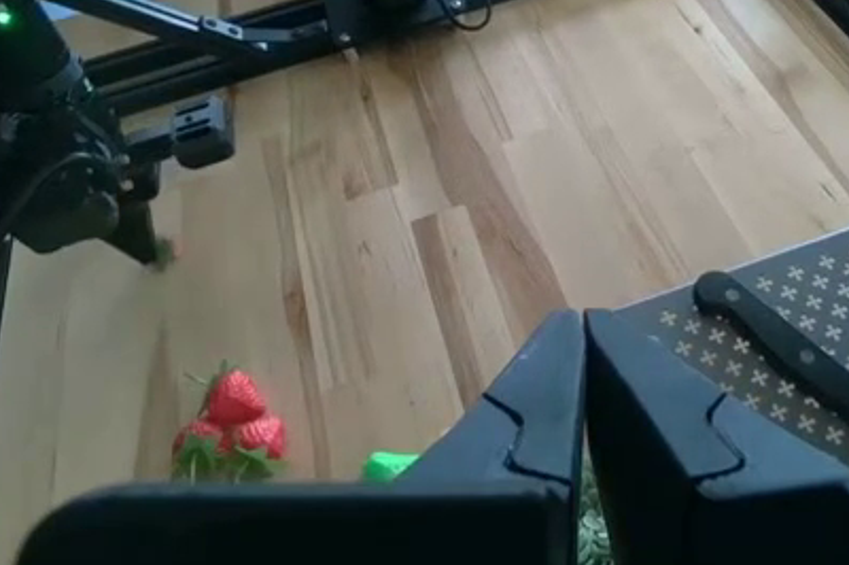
Tell me the width of the strawberry @ (236,404) in the real world. (Unit: cm)

3.8

In this picture, how far from the camera is the strawberry @ (236,404) in cm?

42.6

